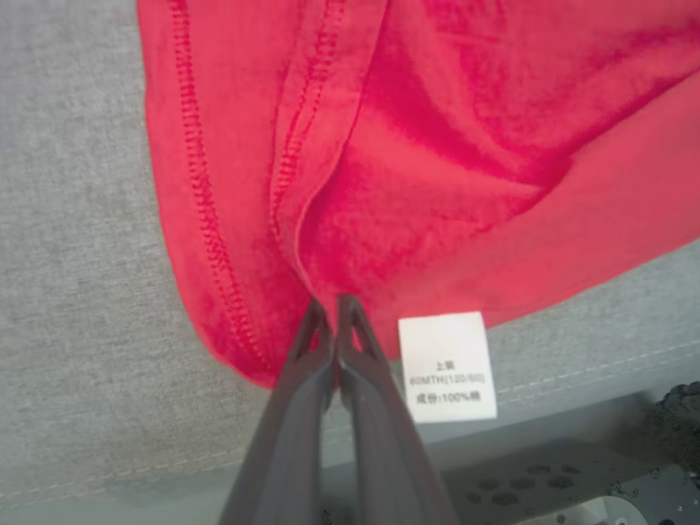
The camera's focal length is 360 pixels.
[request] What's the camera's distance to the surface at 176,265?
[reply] About 0.108 m.
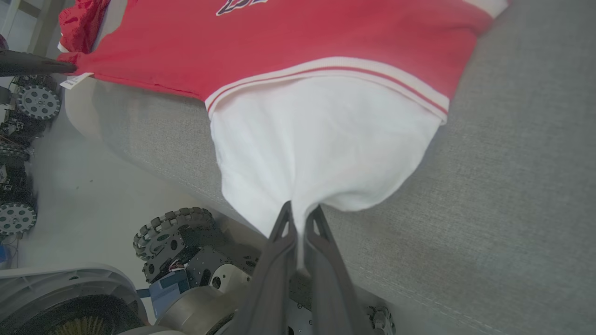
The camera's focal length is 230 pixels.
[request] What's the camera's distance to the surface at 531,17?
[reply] About 0.129 m.
